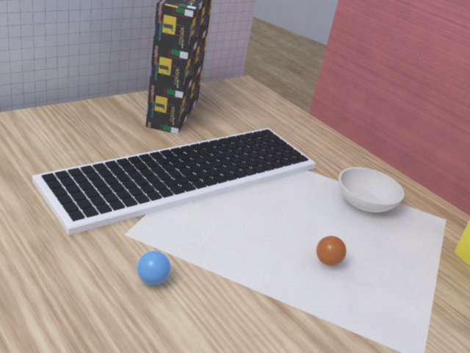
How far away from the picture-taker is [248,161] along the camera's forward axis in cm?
90.6

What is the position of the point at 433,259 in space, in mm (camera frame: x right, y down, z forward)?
(282, 118, 792)

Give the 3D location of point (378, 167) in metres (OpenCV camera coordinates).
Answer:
(0.257, -0.016, 0.998)

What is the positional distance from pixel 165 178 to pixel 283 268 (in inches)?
8.89

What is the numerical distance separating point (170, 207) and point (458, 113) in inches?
27.10

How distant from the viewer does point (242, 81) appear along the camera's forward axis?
1.229 meters

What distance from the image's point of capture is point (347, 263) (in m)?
0.753

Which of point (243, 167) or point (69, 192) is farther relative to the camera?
point (243, 167)

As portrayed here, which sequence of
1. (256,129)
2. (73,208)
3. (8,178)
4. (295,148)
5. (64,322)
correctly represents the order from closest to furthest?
1. (64,322)
2. (73,208)
3. (8,178)
4. (295,148)
5. (256,129)

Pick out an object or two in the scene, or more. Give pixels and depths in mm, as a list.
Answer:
- ball [331, 251]: 718 mm

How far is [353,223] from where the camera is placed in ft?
2.737

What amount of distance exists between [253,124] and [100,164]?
33.9cm

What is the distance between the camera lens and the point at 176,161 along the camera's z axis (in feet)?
2.859

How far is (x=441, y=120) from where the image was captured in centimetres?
119.3

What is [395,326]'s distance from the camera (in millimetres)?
668

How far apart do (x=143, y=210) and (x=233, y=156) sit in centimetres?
21.1

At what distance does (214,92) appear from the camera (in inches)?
45.46

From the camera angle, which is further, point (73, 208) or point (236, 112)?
point (236, 112)
